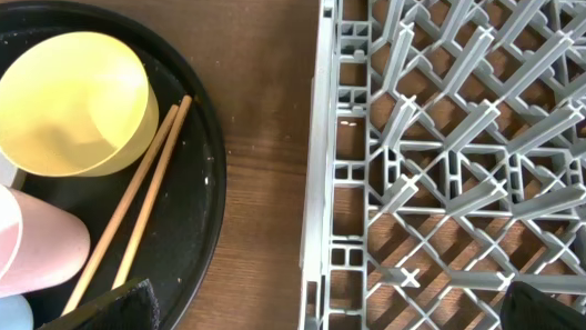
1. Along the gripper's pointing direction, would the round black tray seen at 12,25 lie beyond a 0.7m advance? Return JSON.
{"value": false}
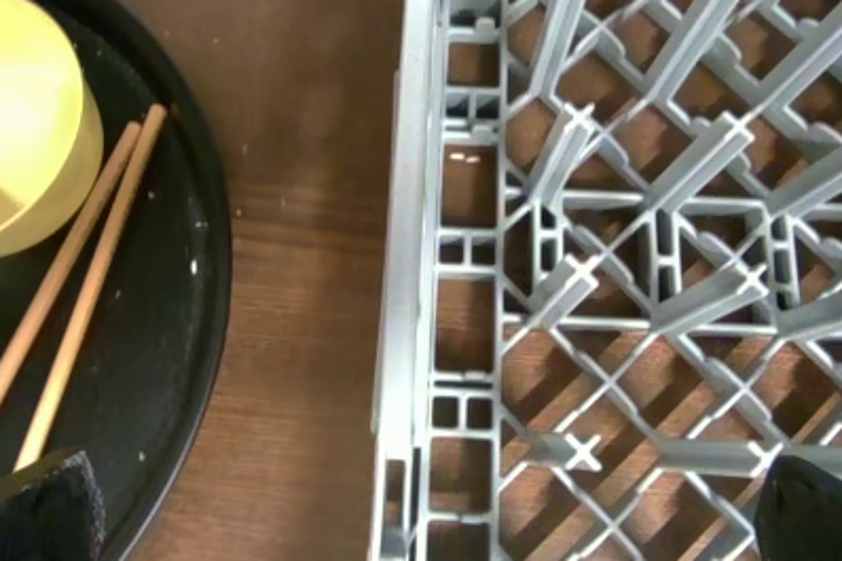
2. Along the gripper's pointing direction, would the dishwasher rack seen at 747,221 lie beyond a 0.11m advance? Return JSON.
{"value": true}
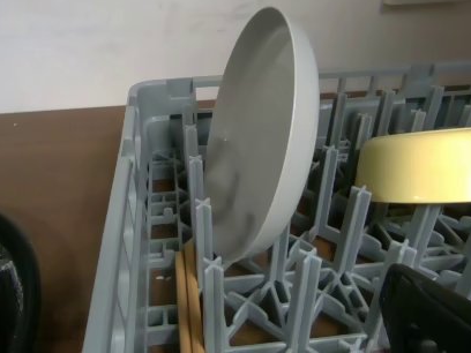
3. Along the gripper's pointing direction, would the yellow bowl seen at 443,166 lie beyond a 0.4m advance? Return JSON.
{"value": false}
